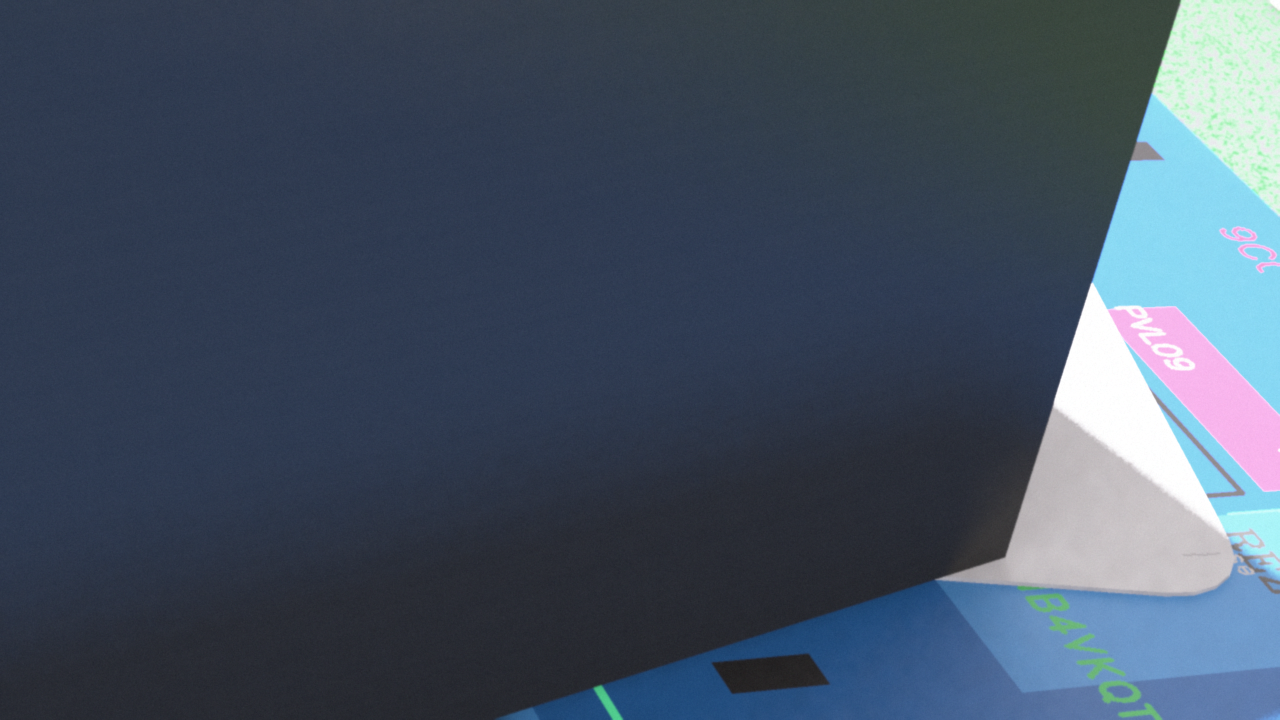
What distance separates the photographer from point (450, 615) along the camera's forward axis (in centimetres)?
48.4

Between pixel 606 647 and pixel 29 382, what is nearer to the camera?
pixel 29 382

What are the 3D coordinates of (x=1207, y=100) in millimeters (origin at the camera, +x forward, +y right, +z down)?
(2577, 422, -193)

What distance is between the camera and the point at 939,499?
547 mm

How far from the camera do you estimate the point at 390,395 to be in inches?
17.78

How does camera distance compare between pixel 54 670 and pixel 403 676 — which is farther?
pixel 403 676

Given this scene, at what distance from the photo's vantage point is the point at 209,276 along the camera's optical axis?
1.375ft

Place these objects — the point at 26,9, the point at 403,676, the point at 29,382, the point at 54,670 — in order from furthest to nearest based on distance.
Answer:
the point at 403,676 > the point at 54,670 > the point at 29,382 > the point at 26,9

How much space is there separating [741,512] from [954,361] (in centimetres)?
4.3

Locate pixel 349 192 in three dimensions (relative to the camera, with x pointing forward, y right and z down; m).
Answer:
(0.427, -0.036, -0.021)

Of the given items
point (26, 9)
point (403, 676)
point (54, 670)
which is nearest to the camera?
point (26, 9)

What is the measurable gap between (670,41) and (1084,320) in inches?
8.40

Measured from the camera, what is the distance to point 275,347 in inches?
17.05

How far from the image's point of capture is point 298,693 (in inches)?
18.57

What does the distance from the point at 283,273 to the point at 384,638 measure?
71mm

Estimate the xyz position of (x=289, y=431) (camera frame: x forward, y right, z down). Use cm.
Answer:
(44.3, -4.5, 0.9)

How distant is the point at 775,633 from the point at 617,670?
3.3 cm

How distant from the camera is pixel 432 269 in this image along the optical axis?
0.444m

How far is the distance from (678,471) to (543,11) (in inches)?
3.63

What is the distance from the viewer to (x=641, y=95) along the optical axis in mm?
452

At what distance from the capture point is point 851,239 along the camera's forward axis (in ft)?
1.630

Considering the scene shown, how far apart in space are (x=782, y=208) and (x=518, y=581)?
0.212 ft
